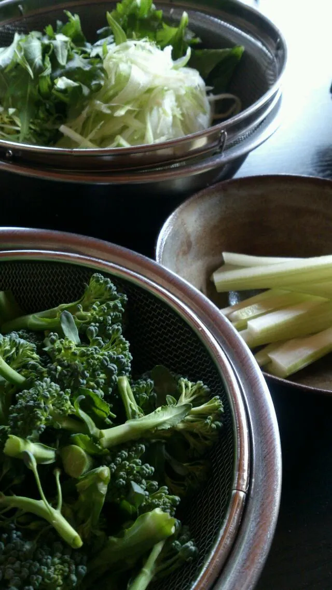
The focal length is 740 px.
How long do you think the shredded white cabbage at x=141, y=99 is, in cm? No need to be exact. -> 12
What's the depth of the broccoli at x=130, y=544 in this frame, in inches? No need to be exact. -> 13
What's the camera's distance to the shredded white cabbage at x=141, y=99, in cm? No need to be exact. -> 60
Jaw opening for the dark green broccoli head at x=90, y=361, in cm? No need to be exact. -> 4
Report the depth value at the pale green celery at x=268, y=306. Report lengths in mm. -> 518
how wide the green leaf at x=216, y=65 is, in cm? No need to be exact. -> 4
